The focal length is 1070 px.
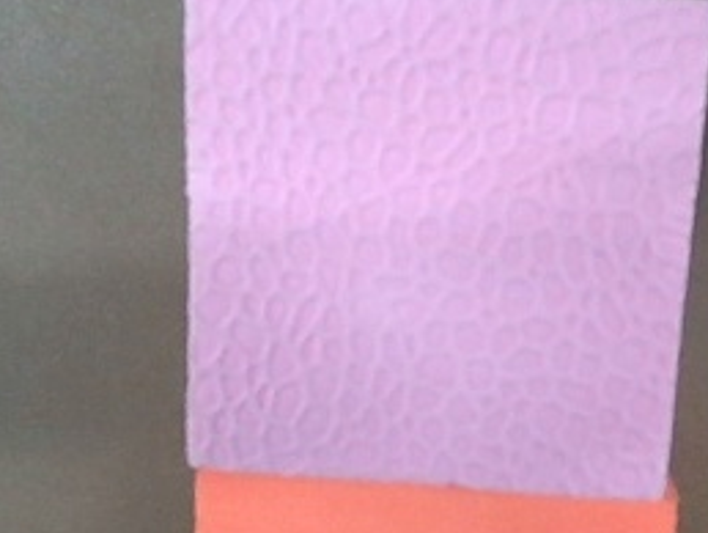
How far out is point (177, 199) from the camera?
0.189 meters

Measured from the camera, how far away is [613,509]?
127 millimetres

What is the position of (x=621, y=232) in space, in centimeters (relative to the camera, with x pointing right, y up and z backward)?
(3.0, 0.4, -11.9)

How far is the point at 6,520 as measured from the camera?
203 millimetres

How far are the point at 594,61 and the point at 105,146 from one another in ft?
0.326

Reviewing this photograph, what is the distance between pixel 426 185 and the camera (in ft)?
0.399

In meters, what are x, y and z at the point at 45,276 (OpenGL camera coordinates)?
(-0.054, -0.002, -0.194)

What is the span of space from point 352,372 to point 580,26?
47mm

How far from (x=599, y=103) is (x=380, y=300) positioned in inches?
1.31

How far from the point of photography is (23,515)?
202 millimetres

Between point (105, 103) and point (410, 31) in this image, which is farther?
point (105, 103)

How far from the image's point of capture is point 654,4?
0.377ft

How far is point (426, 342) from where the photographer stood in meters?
0.124

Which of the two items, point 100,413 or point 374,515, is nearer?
point 374,515

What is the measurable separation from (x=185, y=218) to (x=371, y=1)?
0.079 m

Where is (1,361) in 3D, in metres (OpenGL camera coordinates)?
(-0.063, -0.017, -0.198)

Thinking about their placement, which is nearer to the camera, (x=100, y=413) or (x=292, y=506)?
(x=292, y=506)

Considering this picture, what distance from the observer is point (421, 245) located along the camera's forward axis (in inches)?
4.83

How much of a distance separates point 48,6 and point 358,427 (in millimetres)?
100

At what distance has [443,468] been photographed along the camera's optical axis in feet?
0.414

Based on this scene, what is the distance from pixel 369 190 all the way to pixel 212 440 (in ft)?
0.118
